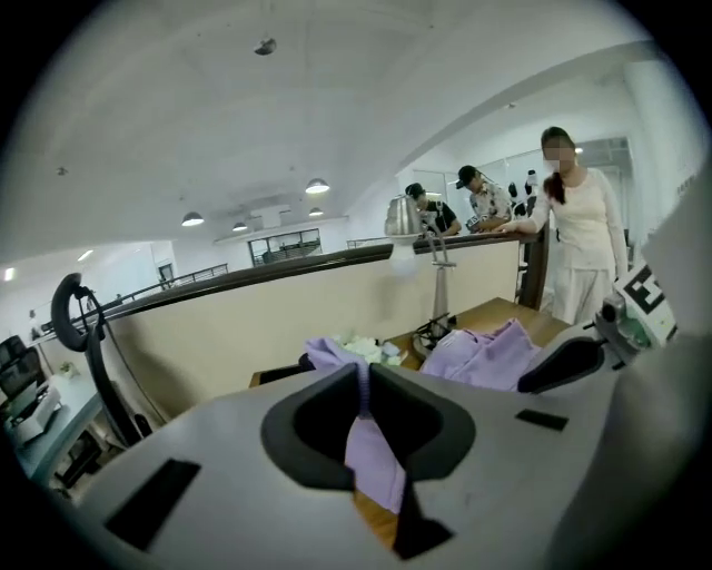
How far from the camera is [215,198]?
332.6 cm

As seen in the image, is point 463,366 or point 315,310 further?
point 315,310

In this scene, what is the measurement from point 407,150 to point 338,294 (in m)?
2.616

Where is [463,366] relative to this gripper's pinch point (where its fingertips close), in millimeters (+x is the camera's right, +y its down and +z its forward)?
(227, 140, 215)

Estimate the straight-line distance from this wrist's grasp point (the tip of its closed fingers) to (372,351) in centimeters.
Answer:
23.9

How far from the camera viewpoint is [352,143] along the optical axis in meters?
2.946

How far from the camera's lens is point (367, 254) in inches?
18.56

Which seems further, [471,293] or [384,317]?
[471,293]

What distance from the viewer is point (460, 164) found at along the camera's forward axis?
3.088 meters

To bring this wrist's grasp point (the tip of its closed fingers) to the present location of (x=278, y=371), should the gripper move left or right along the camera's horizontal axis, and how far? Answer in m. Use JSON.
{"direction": "left", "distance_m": 0.224}

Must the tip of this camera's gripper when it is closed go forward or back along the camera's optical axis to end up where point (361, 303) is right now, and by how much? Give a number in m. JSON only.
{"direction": "forward", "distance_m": 0.356}

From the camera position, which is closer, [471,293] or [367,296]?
[367,296]

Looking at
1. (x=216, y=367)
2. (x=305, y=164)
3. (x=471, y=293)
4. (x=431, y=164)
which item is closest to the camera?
(x=216, y=367)

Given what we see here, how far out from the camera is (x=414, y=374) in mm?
84

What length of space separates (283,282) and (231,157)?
392.3cm

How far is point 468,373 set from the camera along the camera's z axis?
31.1 centimetres

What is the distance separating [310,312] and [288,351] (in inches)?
5.30

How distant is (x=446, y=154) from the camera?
3.032 metres

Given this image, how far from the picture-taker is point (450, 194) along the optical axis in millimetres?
3366

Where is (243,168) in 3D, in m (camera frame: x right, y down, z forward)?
(-2.606, -2.531, 2.859)

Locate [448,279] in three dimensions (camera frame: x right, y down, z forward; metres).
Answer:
(0.306, -0.008, 0.542)

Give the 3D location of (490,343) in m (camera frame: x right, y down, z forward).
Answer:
(0.346, 0.164, 0.368)

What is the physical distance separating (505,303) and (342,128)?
3.639 m

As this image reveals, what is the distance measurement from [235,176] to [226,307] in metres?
4.454

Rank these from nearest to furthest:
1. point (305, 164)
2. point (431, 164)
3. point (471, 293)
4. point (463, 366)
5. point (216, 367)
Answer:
point (463, 366) < point (216, 367) < point (471, 293) < point (431, 164) < point (305, 164)

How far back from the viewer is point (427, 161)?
301.7cm

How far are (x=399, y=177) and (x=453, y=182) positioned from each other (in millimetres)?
1506
